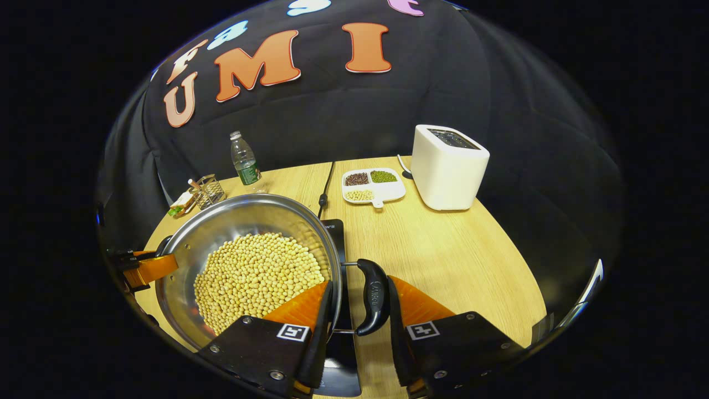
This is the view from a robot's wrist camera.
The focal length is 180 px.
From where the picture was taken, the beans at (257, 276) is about 18.6 cm away.
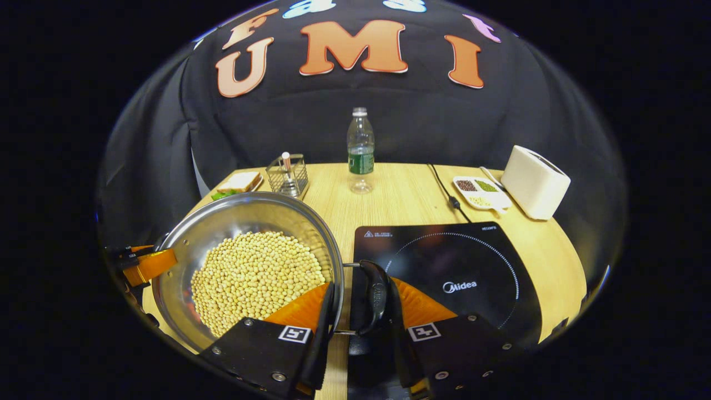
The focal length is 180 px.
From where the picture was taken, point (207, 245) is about 19.9 cm away.
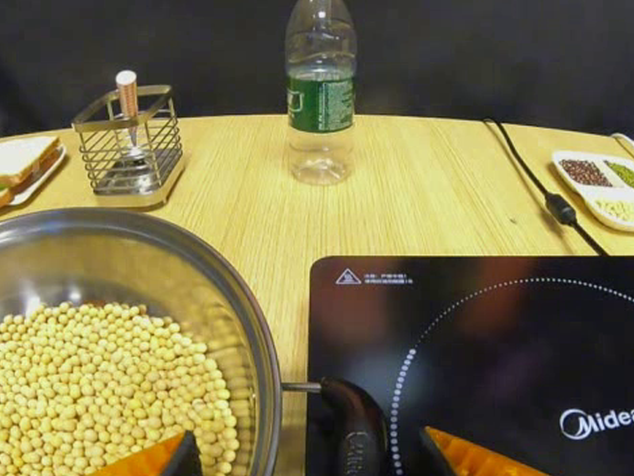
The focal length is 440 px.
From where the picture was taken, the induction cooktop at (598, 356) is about 19.6 cm away.
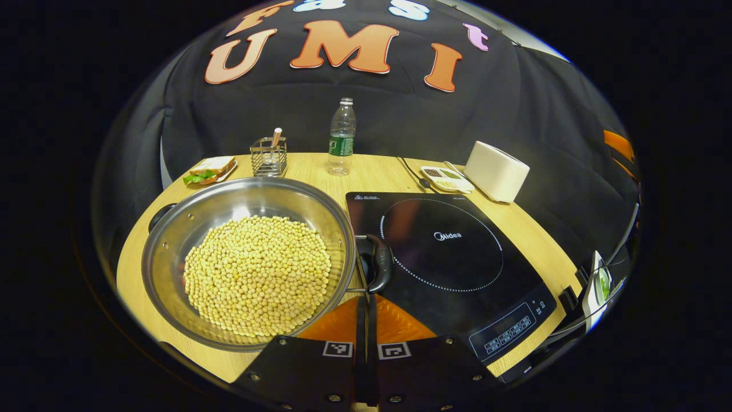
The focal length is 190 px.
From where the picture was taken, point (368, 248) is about 20.7 cm away.
